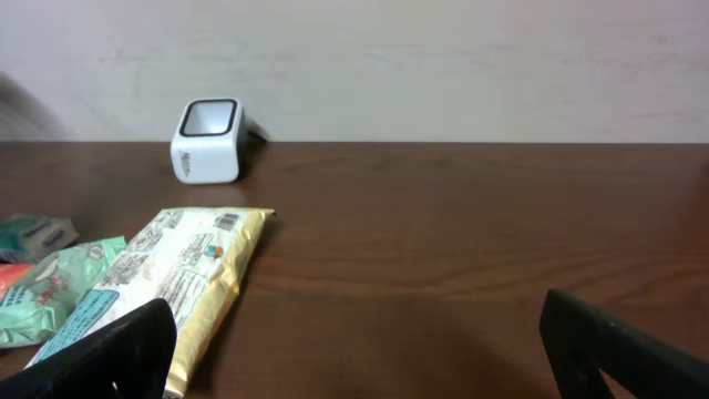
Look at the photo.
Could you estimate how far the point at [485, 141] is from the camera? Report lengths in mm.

From the viewpoint of this photo, the point at [485, 141] is 591 mm away.

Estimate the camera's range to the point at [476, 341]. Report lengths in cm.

The camera is separated from the point at [476, 341] by 27.5 cm.

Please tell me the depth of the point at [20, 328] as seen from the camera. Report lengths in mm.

The point at [20, 328] appears at a camera distance of 260 mm.

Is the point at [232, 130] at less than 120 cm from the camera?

Yes

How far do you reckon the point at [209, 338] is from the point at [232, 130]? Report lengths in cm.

The distance of the point at [209, 338] from the point at [232, 130] is about 30.4 cm.

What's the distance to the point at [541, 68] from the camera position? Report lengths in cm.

The z-distance from the camera to the point at [541, 68] is 52.3 cm.

